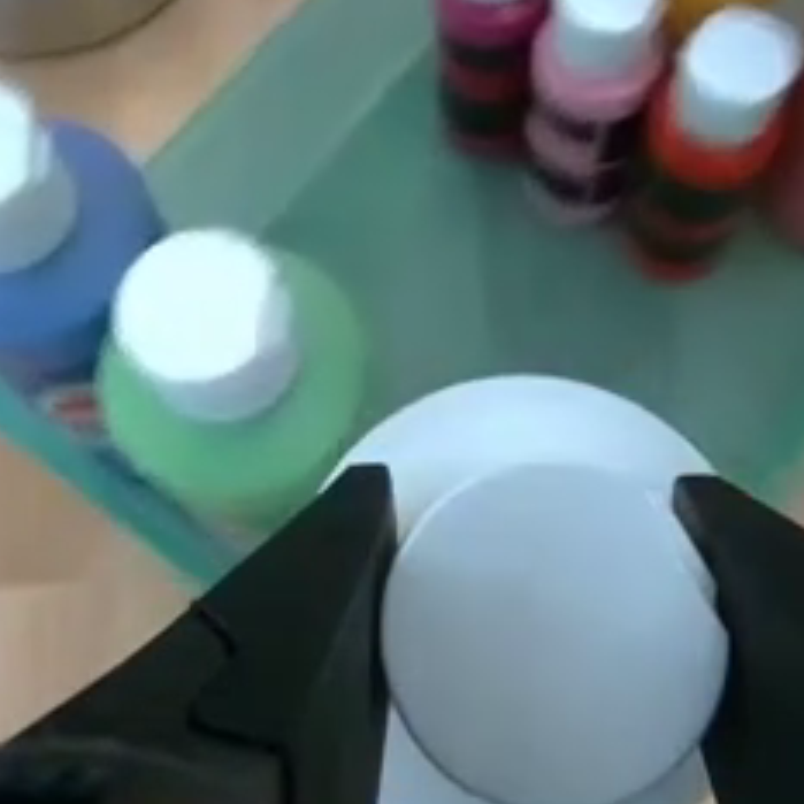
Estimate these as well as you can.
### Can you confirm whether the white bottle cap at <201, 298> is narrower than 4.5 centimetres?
Yes.

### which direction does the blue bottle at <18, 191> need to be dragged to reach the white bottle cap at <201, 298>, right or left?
Right.

